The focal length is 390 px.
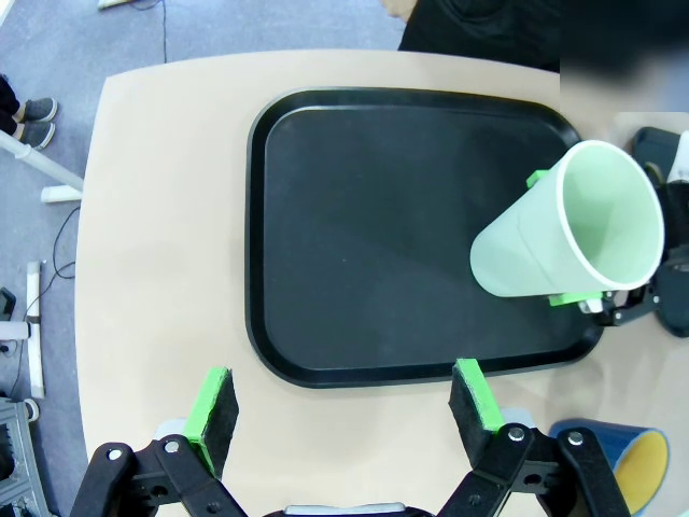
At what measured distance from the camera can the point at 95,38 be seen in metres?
1.318

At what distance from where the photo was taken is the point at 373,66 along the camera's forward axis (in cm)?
36.4

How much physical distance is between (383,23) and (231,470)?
1604 millimetres

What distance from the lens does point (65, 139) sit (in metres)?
1.245

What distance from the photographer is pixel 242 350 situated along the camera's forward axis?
320 millimetres

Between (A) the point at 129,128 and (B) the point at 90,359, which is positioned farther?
(A) the point at 129,128

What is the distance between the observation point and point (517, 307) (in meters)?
0.335

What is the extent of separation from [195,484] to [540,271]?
0.220 m

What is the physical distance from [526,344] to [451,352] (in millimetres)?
77

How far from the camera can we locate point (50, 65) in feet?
4.236

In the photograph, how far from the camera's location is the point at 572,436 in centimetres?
8.9

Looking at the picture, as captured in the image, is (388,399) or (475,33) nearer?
(388,399)

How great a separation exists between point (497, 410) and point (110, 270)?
343 millimetres

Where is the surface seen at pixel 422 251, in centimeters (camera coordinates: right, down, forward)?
(6.9, -1.2, 33.7)

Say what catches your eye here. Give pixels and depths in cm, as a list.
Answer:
- tray (377, 238): 33.6 cm
- mug (644, 470): 23.5 cm
- tumbler (560, 242): 18.5 cm

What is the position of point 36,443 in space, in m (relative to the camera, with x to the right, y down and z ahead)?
(-1.218, 0.703, 1.075)

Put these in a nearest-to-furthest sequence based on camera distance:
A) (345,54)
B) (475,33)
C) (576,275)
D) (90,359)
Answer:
1. (576,275)
2. (90,359)
3. (345,54)
4. (475,33)

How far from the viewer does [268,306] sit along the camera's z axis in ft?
1.058
